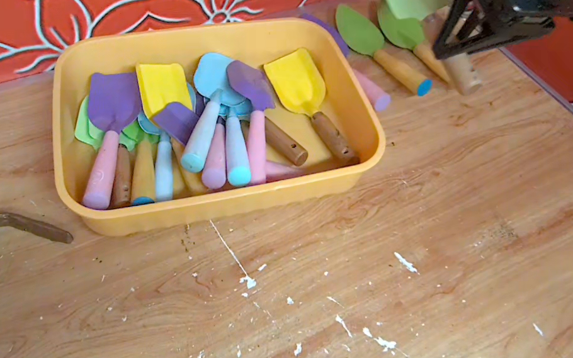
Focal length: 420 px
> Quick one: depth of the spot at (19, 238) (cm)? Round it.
Roughly 42 centimetres from the viewpoint.
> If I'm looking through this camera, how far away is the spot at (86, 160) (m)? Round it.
The camera is 0.46 metres from the spot at (86, 160).
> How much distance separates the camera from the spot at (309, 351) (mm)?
I'd estimate 416 millimetres.
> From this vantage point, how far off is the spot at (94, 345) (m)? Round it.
Looks like 0.38 metres.
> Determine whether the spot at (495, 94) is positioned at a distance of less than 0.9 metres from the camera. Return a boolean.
True
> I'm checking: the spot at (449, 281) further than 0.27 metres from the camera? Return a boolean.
True
